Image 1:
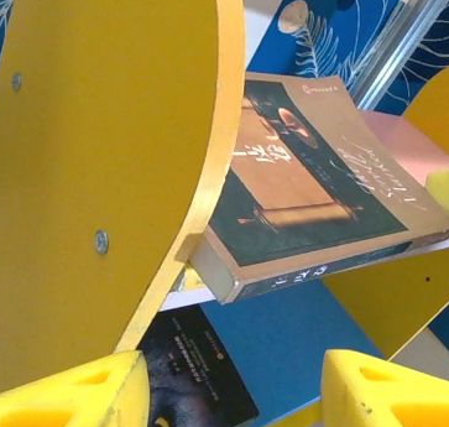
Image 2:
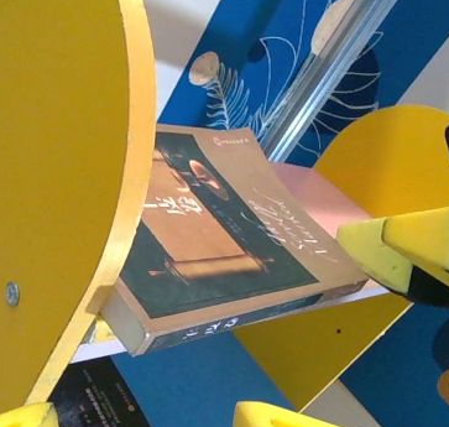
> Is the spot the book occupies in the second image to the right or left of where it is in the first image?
left
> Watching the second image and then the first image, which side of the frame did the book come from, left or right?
left
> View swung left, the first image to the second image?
no
